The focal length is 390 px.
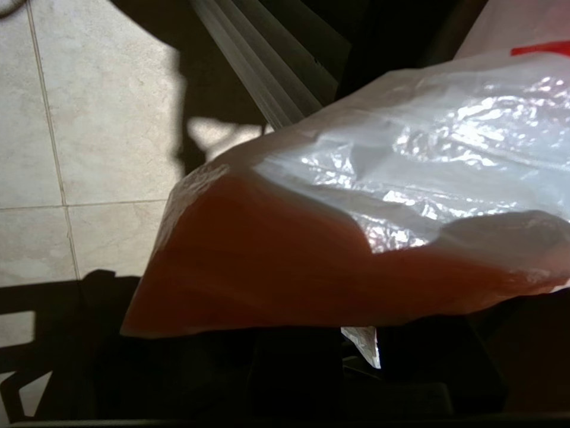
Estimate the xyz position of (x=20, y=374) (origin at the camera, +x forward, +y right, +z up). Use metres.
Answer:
(0.559, -0.371, -0.226)

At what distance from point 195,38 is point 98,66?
0.083 metres

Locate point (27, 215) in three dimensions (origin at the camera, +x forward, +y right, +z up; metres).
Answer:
(0.401, -0.258, -0.002)

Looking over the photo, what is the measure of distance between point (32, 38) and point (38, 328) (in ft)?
1.222

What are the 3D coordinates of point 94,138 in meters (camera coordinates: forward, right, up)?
(0.373, -0.178, 0.071)

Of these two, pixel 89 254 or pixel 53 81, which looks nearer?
pixel 53 81

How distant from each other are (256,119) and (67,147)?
0.184 meters

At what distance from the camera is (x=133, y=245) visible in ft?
1.571

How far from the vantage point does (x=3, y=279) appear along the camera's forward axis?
444 millimetres

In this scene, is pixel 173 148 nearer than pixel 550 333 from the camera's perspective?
Yes

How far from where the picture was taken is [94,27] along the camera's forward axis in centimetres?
31.2

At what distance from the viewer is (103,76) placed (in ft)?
1.111

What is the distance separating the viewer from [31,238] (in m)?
0.421

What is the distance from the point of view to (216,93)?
38.5cm

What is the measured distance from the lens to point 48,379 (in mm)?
590

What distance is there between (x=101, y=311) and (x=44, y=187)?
21.5 cm

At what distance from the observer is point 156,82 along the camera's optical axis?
358 mm

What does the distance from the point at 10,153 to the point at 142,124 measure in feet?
0.371

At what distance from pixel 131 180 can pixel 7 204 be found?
0.113m

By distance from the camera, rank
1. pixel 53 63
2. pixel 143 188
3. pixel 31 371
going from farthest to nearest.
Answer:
pixel 31 371, pixel 143 188, pixel 53 63

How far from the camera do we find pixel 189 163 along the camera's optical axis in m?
0.431

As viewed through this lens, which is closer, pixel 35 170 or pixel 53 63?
pixel 53 63

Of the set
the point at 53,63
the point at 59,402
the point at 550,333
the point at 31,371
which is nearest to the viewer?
the point at 53,63
